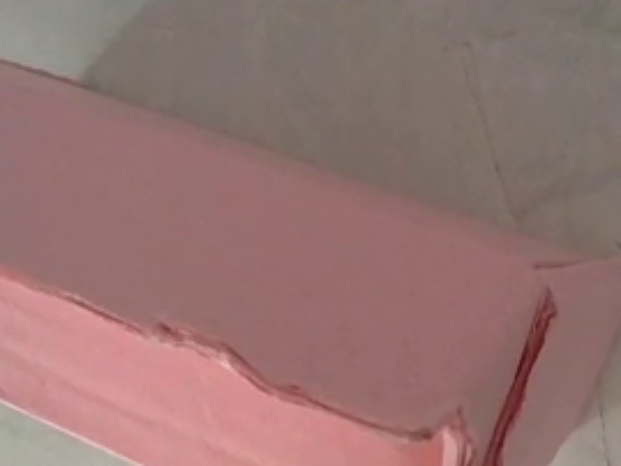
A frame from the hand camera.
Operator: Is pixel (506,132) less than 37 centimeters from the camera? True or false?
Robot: True
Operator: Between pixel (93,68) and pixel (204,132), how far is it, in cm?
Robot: 3.7
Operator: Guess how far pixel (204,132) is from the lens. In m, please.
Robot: 0.241
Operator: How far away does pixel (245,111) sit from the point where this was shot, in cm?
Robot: 23.5
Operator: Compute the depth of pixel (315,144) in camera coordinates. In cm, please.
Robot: 22.7
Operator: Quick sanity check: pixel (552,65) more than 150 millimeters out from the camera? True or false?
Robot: True
